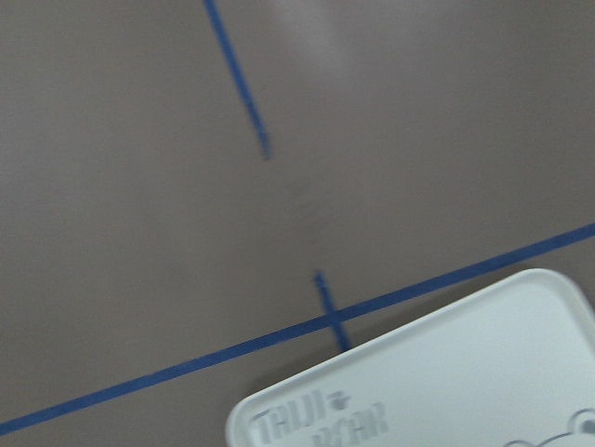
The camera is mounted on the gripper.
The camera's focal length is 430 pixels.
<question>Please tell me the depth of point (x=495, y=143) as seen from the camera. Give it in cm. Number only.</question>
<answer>36</answer>
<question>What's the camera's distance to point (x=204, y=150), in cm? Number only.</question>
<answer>39</answer>
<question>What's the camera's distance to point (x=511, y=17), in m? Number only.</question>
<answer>0.37</answer>
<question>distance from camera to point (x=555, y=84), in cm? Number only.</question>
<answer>36</answer>
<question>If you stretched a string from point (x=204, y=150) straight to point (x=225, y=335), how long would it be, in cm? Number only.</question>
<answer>16</answer>
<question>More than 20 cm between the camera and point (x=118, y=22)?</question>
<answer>Yep</answer>
